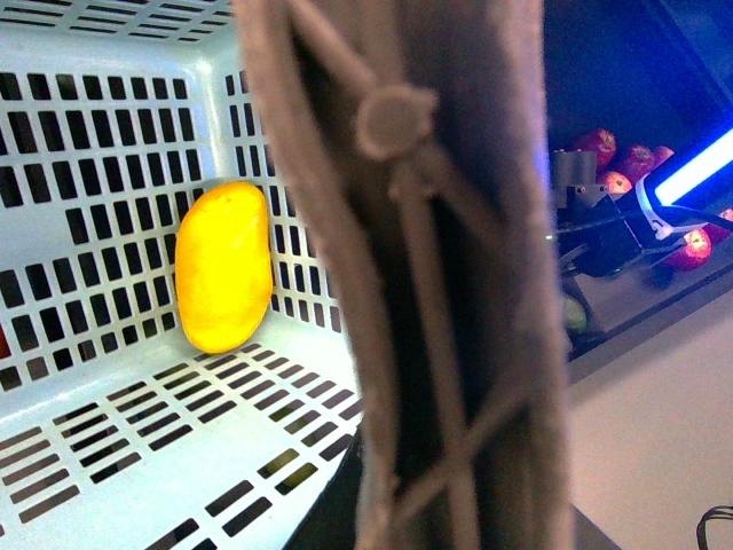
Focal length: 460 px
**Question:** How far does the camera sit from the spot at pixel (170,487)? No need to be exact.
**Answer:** Roughly 227 mm from the viewpoint.

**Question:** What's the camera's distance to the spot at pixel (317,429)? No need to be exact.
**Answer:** Its depth is about 255 mm.

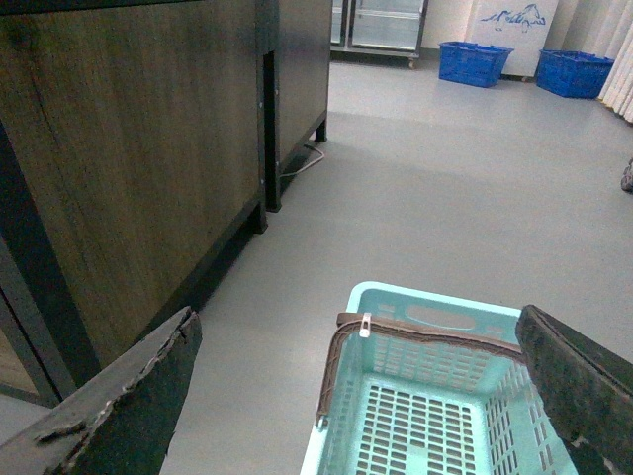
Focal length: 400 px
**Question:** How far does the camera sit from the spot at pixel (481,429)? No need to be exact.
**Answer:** Roughly 646 mm from the viewpoint.

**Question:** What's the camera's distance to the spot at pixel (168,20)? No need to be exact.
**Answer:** Its depth is about 570 mm.

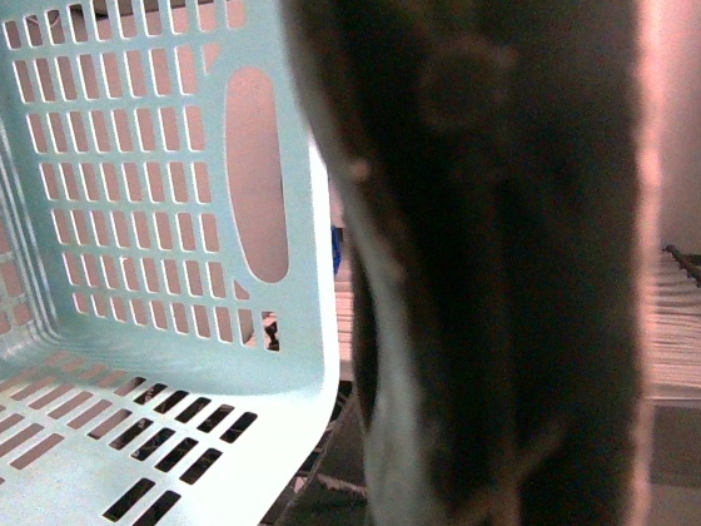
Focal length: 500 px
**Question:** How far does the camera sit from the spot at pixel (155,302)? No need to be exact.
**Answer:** Roughly 300 mm from the viewpoint.

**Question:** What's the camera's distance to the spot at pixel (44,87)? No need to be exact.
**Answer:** Its depth is about 310 mm.

